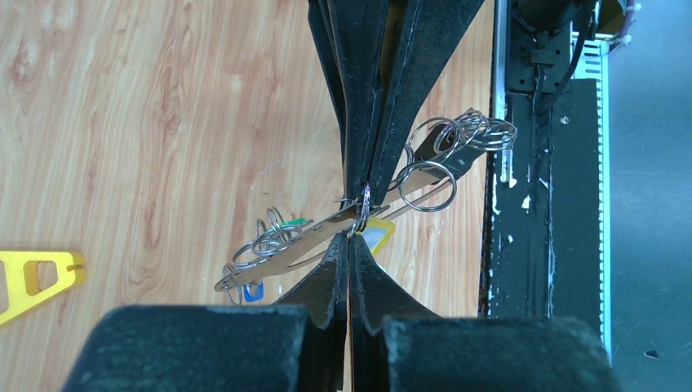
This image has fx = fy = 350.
**i need the depth for the point at (x=490, y=140)**
about 150 millimeters

**Which one is more distant from the lens: the point at (x=378, y=278) or the point at (x=290, y=369)?**
the point at (x=378, y=278)

**How far off is the point at (x=490, y=140) from the point at (x=656, y=88)?**
about 401 millimeters

**Along the viewing direction, how far away is the point at (x=651, y=217)?**
about 383 millimeters

